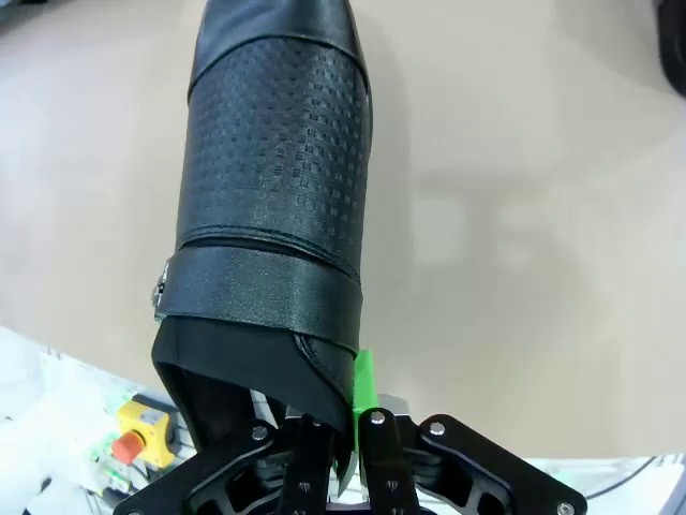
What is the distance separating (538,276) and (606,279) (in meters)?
0.054

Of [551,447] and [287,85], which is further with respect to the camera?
[551,447]

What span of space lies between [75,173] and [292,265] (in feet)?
1.065

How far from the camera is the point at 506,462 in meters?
0.081

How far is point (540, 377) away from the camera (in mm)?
251

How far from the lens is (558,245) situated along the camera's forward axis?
234mm

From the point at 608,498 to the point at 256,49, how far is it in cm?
58.2

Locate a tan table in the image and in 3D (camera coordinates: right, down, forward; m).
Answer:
[513,215], at (0.112, -0.033, 0.237)

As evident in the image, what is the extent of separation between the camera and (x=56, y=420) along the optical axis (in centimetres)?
42.5

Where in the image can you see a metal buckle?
(160,289)

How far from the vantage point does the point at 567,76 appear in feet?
0.695

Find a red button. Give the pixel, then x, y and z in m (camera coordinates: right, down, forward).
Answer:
[127,449], at (-0.283, 0.240, 0.414)

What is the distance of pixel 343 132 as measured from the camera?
115 mm

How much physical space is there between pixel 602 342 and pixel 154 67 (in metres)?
0.412

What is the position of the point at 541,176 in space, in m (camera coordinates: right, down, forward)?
(0.131, -0.059, 0.229)

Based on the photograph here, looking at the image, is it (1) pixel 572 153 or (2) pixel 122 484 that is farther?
(2) pixel 122 484

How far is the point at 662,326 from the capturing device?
0.224 m

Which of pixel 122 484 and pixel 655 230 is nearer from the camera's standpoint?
pixel 655 230

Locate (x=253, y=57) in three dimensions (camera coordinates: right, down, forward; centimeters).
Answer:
(-2.8, -6.6, 10.9)

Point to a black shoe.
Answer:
(273, 181)

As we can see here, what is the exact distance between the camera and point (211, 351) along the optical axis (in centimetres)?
9.3
